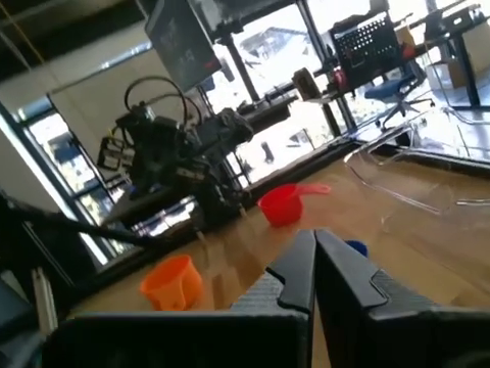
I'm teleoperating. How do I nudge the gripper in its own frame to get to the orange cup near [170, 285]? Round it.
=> The TCP reaches the orange cup near [170, 285] after a tool-frame translation of 7 inches to the left, 10 inches down and 12 inches forward.
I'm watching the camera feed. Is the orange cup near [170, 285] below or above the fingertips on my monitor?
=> The orange cup near [170, 285] appears below the fingertips in the photo.
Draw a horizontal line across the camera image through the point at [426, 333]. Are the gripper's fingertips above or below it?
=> The gripper's fingertips appear above the point at [426, 333] in the camera image.
